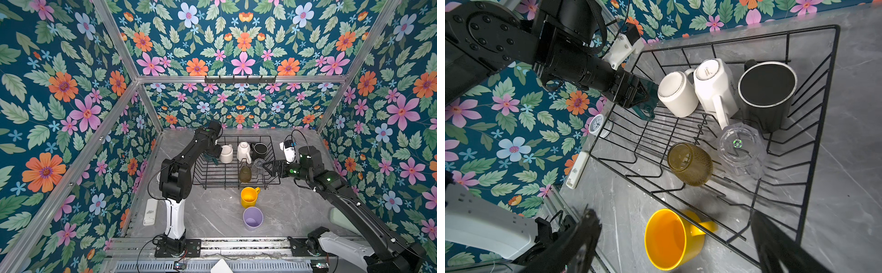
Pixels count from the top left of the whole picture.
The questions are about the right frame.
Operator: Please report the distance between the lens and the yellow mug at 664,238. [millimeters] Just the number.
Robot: 306
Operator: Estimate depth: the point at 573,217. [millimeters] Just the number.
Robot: 525
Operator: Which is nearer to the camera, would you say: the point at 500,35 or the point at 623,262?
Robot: point at 500,35
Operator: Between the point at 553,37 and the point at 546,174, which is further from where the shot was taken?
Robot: point at 546,174
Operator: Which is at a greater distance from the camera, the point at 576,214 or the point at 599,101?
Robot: point at 599,101
